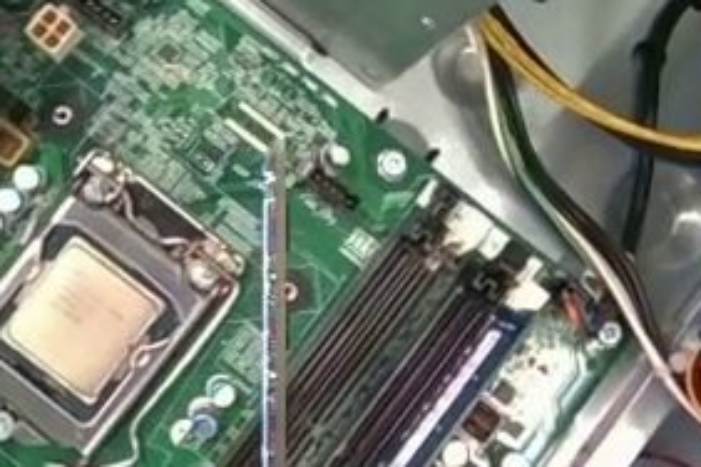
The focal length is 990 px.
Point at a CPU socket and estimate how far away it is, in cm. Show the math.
Pixel: (115, 294)
Edge pixels: (20, 420), (176, 207)
Apparent size = sqrt((176 - 20)^2 + (420 - 207)^2) = 264 px
Actual size ≈ 6.7 cm
Distance = focal length * actual size / apparent size = 990 * 6.7 / 264 = 25.1 cm
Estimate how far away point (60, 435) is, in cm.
24.9
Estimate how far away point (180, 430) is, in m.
0.255
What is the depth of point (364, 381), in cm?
25.1
